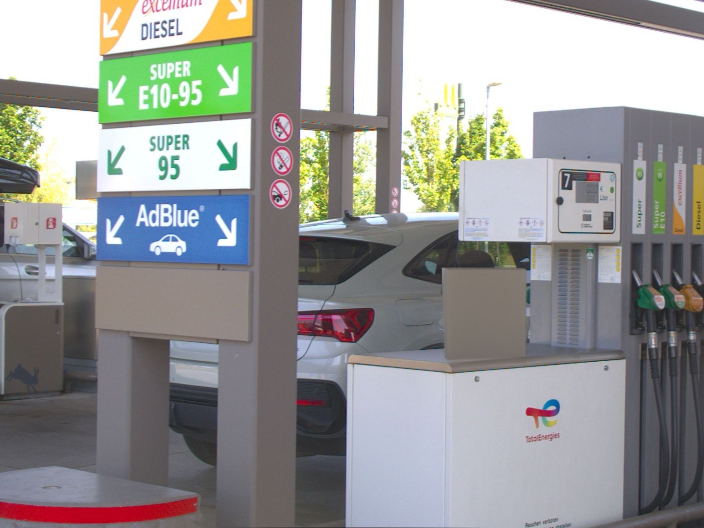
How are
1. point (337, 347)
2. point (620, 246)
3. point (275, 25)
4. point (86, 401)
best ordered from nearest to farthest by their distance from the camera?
1. point (275, 25)
2. point (620, 246)
3. point (337, 347)
4. point (86, 401)

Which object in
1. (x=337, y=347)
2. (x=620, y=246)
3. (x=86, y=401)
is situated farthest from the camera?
(x=86, y=401)

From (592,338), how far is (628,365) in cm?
27

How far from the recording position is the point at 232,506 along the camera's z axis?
504 centimetres

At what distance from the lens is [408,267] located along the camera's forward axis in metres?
8.14

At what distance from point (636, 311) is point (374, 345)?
59.0 inches

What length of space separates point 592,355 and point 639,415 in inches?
13.5

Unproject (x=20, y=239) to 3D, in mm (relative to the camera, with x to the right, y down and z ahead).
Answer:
(-2862, -214, 12984)

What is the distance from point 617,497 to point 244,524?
230 centimetres

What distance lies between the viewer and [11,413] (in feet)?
38.6

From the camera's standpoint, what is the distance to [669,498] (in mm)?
7007

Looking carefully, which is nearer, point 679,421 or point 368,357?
point 679,421

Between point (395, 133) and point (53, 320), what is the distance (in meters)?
4.47

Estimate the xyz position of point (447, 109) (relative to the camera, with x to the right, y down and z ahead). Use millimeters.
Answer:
(2569, -4128, 40483)

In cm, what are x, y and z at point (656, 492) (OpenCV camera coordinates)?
(141, 105, 698)

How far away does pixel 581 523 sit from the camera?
6488mm

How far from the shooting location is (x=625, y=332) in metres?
6.83

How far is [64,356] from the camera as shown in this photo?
42.5ft

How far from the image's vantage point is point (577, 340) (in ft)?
22.7

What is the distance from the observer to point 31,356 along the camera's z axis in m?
12.7

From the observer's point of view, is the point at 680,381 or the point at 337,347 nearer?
the point at 680,381

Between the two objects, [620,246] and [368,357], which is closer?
[620,246]

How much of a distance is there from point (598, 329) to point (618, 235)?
17.8 inches
